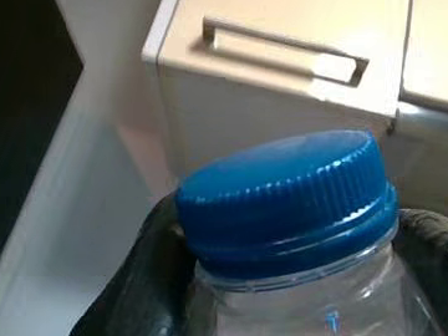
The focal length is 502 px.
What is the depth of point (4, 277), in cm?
72.3
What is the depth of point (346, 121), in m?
0.574
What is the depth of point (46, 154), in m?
0.776
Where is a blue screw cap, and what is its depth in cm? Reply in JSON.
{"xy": [284, 202], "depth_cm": 6.3}
